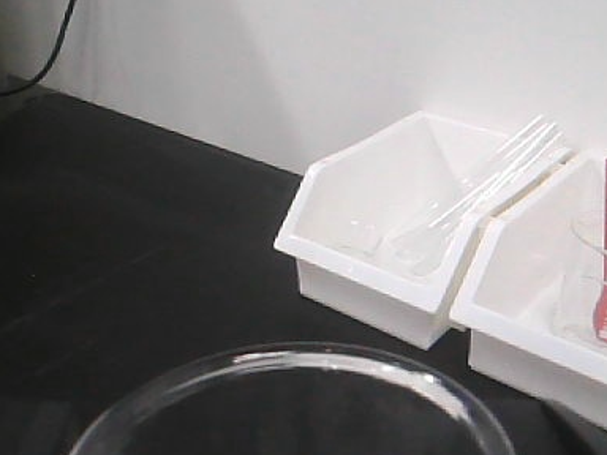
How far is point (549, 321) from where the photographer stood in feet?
2.137

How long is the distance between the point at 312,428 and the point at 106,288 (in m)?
0.591

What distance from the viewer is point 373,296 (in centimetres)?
63.1

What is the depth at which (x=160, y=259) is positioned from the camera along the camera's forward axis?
2.422 feet

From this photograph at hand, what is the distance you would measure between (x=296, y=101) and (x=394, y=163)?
0.191 metres

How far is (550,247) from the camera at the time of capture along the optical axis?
25.11 inches

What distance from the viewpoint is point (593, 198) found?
2.249 feet

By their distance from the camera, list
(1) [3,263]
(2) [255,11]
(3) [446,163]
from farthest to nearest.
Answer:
(2) [255,11] > (3) [446,163] > (1) [3,263]

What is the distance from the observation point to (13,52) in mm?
1171

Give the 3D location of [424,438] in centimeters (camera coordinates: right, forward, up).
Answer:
(1.8, 11.6, -3.1)

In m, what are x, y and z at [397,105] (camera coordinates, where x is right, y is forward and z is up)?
(0.097, 0.815, 0.127)

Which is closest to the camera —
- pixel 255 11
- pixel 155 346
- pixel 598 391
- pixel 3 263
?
pixel 598 391

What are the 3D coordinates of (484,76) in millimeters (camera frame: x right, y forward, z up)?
(170, 746, 142)

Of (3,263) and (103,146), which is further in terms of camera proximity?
(103,146)

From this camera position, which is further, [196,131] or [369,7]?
[196,131]

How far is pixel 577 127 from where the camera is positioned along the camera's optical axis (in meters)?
0.712

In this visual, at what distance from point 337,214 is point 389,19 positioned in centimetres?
21.9

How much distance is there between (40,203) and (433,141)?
41.8 centimetres

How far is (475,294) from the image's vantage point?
0.571 meters

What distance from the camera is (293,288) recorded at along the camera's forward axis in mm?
704

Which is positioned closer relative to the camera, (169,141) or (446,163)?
(446,163)

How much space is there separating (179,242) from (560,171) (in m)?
0.360

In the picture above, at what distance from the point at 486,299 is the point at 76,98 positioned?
74.2 cm
